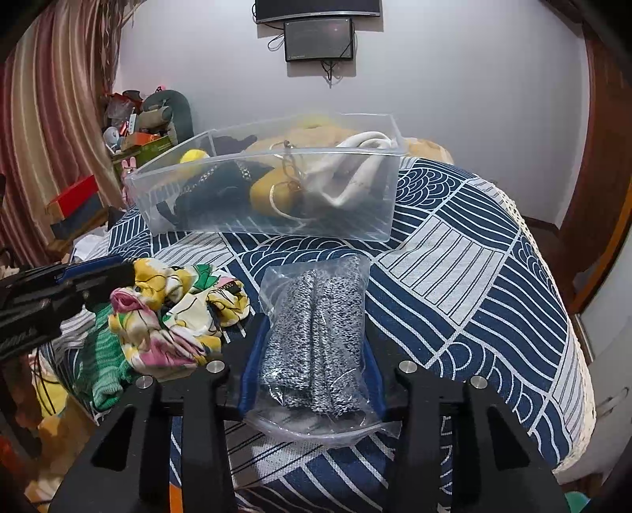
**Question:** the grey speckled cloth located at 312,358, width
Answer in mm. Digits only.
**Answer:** 39

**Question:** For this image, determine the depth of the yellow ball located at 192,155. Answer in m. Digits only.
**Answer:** 0.241

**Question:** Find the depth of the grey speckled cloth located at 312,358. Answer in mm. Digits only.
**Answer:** 90

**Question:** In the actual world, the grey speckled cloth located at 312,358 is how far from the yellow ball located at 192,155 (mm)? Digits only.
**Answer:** 260

